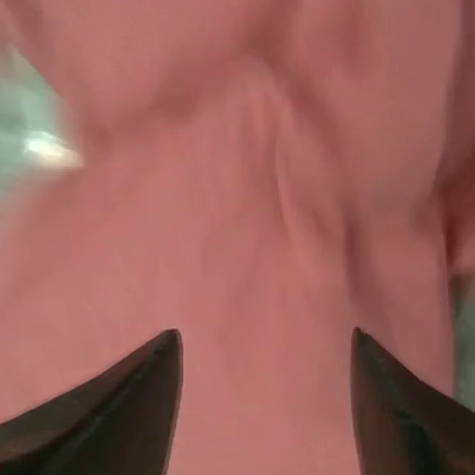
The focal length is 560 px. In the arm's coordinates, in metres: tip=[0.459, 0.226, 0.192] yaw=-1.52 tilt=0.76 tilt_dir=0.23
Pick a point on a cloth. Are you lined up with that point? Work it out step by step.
Cloth: pixel (317, 130)
Spot straight below the gripper: (325, 271)
Offset right in the image ≈ -0.004 m
Offset up in the image ≈ 0.076 m
Image right, in the arm's axes = (cos(yaw), sin(yaw)) = (cos(-1.52), sin(-1.52)) = (0.051, -0.999)
Image up, in the arm's axes = (-sin(yaw), cos(yaw)) = (0.999, 0.051)
Move = offset right · image right + offset up · image up = -0.004 · (0.051, -0.999) + 0.076 · (0.999, 0.051) = (0.076, 0.008) m
Goal = tip + move = (0.459, 0.226) + (0.076, 0.008) = (0.535, 0.234) m
Distance to move = √(0.076² + 0.008²) = 0.076 m
Lined up (within 0.02 m)? 0.076 ≥ 0.02, so no
